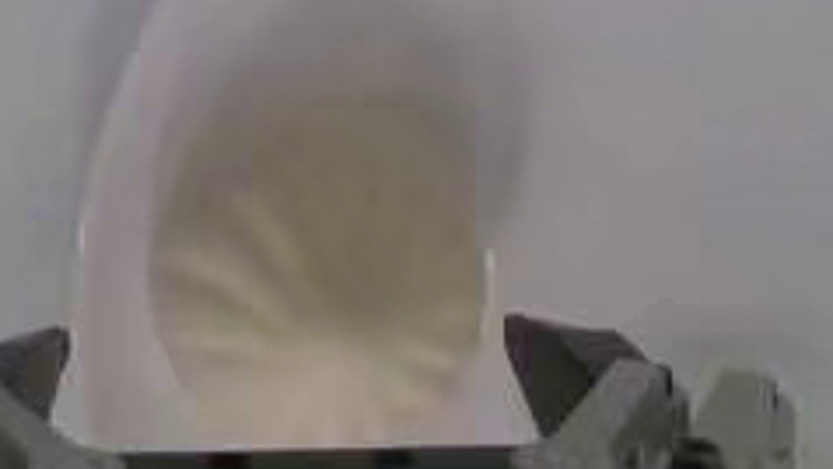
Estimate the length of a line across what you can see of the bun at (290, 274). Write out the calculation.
Real span ≈ 7.5 cm
Edge pixels: (152, 274), (481, 274)
Span in the image = 481 − 152 = 329 px
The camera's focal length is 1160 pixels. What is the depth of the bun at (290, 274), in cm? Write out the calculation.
Depth = focal length × real span / span in the image = 1160 × 7.5 / 329 = 26.4 cm
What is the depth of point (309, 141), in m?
0.263
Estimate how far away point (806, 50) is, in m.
0.283
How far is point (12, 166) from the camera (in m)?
0.300
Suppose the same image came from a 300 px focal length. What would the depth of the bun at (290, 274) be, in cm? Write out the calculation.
Depth = focal length × real span / span in the image = 300 × 7.5 / 329 = 6.8 cm
